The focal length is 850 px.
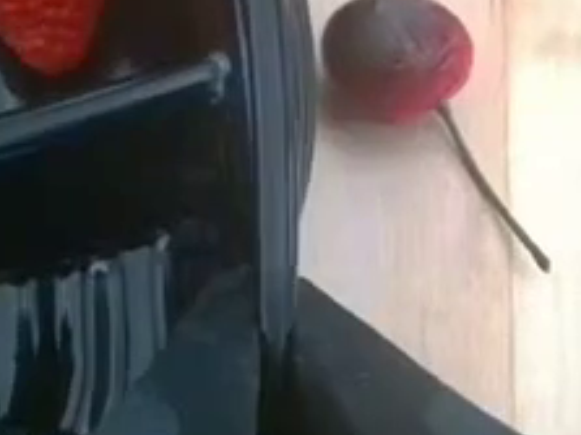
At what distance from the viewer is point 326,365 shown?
0.08 meters

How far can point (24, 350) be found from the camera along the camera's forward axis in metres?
0.12

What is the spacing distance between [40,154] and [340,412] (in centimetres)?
5.9

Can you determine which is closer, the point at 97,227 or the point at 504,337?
the point at 97,227

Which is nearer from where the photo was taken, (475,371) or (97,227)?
(97,227)

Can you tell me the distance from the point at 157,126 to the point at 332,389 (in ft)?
0.17

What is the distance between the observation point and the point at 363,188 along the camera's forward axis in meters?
0.15

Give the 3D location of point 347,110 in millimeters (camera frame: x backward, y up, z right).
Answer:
(-154, 19, 10)

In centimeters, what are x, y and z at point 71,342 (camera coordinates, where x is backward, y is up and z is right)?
(-12.5, -1.9, -3.3)

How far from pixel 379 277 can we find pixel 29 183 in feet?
0.21

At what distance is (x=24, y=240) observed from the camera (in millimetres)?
123

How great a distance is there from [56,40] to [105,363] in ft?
0.17

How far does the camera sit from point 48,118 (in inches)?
4.21

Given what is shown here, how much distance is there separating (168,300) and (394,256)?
4.5 cm

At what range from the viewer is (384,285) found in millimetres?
148

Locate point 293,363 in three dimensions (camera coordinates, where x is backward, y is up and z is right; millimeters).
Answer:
(-84, -14, 0)

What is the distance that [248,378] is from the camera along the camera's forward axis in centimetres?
7.8

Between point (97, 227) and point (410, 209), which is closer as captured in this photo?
point (97, 227)

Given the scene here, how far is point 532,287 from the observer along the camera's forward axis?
0.15 meters

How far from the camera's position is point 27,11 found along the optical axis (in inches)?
4.99
